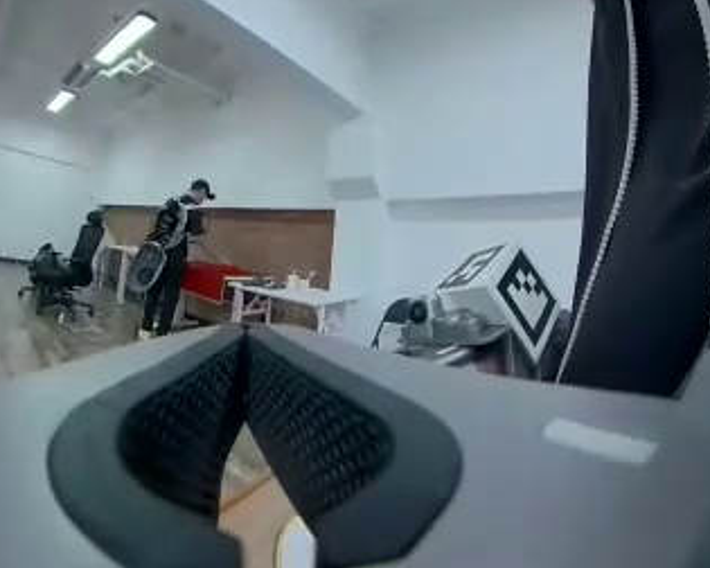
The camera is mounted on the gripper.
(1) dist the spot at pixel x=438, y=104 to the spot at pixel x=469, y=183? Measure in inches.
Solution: 24.5 inches.
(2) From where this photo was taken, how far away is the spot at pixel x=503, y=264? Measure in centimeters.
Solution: 27.5 centimeters.
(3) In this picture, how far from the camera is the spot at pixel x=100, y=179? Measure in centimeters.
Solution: 454.3 centimeters.
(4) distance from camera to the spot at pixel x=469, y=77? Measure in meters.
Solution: 2.191 meters.
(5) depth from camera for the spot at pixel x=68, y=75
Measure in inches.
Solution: 99.5 inches.
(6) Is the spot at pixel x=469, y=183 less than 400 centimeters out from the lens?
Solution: Yes.
